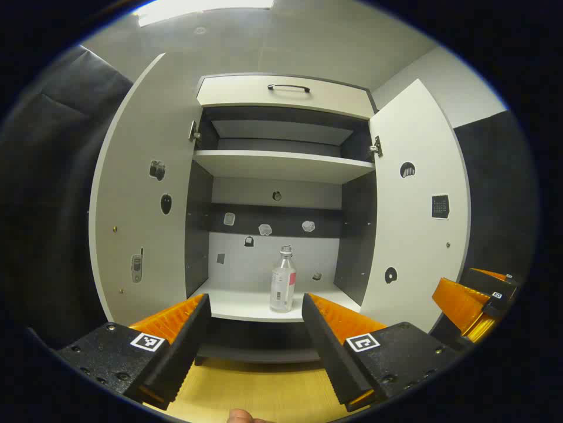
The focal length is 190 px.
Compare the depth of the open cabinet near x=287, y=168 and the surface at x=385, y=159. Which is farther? open cabinet near x=287, y=168
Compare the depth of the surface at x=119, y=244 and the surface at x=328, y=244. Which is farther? surface at x=328, y=244
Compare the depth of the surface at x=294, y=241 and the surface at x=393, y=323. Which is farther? surface at x=294, y=241
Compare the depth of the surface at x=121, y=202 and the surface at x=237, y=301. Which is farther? surface at x=237, y=301
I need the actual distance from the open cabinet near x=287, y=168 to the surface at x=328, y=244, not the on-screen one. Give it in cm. 35.7
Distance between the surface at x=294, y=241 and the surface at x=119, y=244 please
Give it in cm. 56.2
